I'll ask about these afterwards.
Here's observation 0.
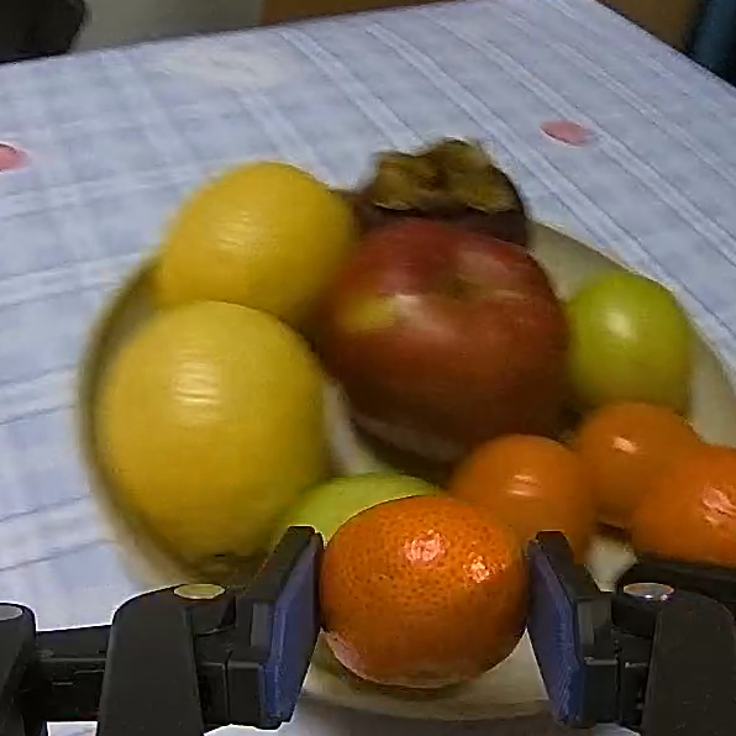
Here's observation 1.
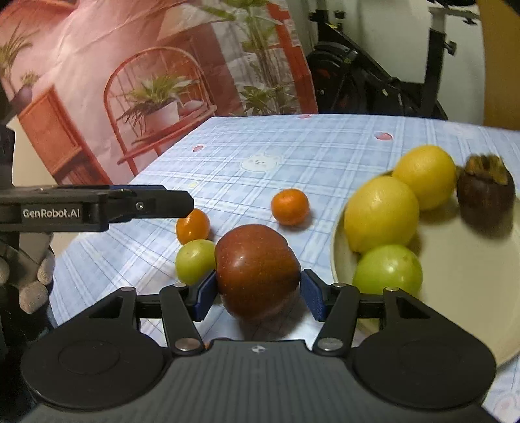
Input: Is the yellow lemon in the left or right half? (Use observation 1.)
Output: Right.
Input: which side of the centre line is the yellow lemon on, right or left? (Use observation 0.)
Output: Left.
